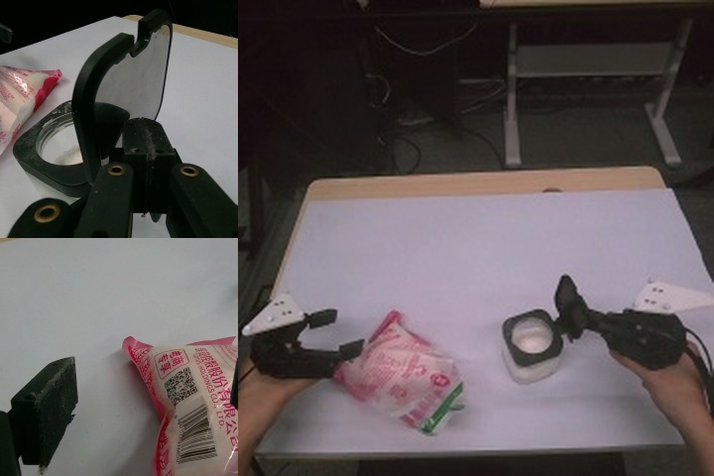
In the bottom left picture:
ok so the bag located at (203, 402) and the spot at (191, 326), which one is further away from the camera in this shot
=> The spot at (191, 326) is the farther one.
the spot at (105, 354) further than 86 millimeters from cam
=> Yes
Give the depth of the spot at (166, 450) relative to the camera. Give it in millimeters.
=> Somewhere near 117 millimeters.
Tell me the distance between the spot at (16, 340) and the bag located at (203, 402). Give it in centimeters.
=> Approximately 18.7 centimeters.
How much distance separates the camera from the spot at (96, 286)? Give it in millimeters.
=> The camera is 290 millimeters from the spot at (96, 286).
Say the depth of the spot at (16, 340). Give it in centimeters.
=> Close to 22.1 centimeters.
